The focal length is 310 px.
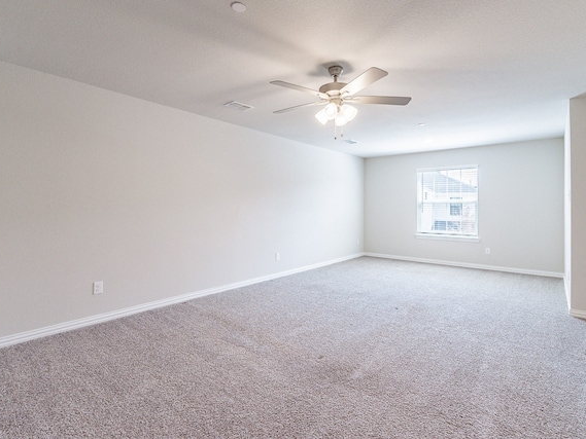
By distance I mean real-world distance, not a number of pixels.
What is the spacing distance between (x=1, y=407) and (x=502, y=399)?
308 centimetres

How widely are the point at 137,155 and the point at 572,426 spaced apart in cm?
429

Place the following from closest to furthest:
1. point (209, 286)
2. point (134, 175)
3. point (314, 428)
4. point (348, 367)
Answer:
point (314, 428) < point (348, 367) < point (134, 175) < point (209, 286)

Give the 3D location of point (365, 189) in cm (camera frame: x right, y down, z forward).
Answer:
(178, -73, 763)

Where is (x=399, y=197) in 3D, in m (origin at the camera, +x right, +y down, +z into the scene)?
(2.43, -0.50, 7.10)

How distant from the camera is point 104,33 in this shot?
7.43 feet

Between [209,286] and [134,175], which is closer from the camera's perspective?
[134,175]

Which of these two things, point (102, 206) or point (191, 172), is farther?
point (191, 172)

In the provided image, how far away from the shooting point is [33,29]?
2.22 metres

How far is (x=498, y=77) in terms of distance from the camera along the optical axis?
9.58 feet

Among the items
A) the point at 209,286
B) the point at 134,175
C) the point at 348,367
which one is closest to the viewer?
the point at 348,367

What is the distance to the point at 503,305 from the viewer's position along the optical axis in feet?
12.6

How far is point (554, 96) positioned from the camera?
3382 mm

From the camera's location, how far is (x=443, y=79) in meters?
2.98

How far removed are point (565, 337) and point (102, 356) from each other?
13.5ft

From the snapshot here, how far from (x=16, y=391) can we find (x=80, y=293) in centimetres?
123

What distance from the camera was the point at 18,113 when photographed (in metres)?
2.80

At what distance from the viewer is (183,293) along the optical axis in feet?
13.3

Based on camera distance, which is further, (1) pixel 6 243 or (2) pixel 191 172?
(2) pixel 191 172

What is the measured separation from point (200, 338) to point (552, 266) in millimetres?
5969

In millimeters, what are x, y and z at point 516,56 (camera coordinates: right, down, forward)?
(1817, -1330, 2501)

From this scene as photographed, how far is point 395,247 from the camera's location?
7179 millimetres

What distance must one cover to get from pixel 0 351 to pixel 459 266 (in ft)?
22.6
